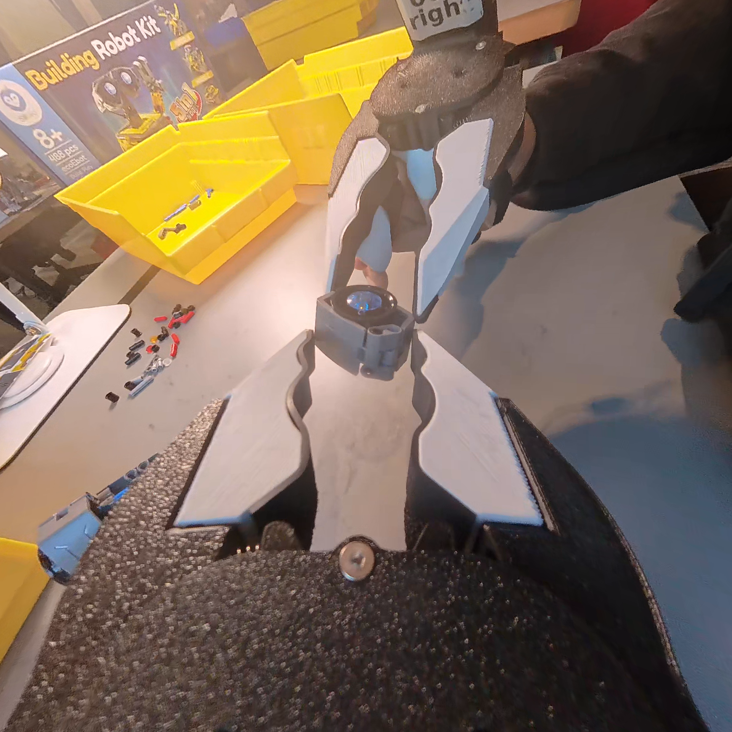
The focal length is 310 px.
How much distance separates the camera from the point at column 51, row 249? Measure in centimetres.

Roughly 181.2 cm from the viewpoint.

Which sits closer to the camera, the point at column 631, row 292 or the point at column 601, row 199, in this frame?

The point at column 631, row 292 is closer.

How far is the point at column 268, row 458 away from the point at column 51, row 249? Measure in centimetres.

~262.2 cm

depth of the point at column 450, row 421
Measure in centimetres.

The depth is 8.6 cm.

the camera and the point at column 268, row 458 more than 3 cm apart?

Yes.

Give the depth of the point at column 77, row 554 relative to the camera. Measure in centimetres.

It's about 16.9 cm away.

